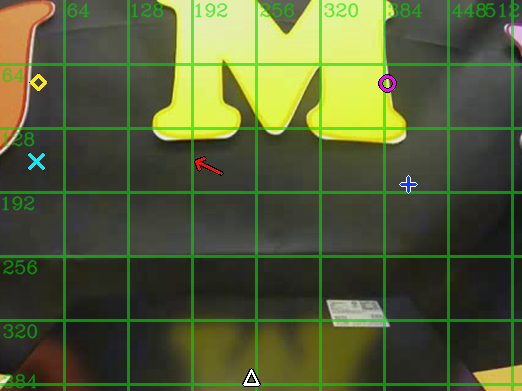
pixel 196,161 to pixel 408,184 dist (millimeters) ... 269
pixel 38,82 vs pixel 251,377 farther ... pixel 38,82
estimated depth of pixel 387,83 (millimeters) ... 481
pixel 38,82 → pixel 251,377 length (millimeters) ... 477
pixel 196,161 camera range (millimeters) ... 463
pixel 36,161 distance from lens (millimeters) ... 441
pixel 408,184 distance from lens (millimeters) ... 488
